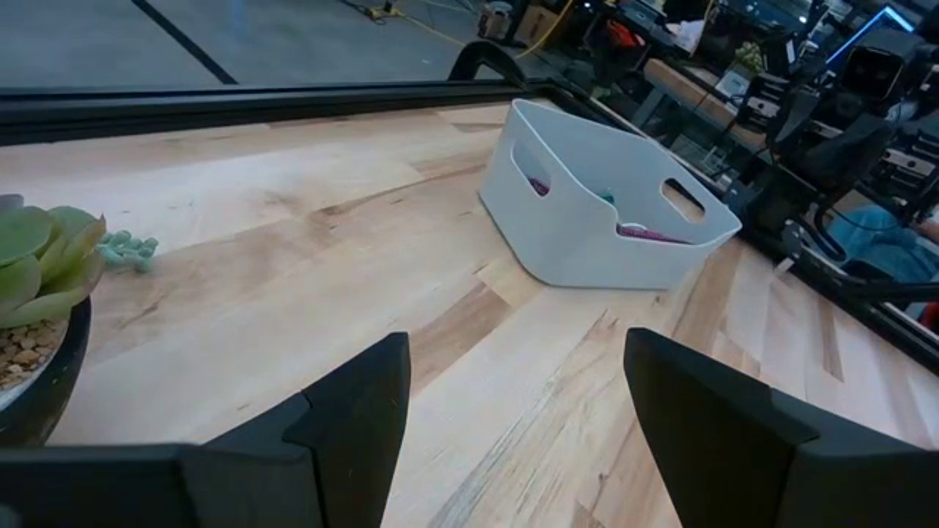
- How far are the pincers' tips from the small potted plant at pixel (50,258), in centimeters? Tell me briefly.
- The distance separating the small potted plant at pixel (50,258) from the fingertips is 13.4 cm.
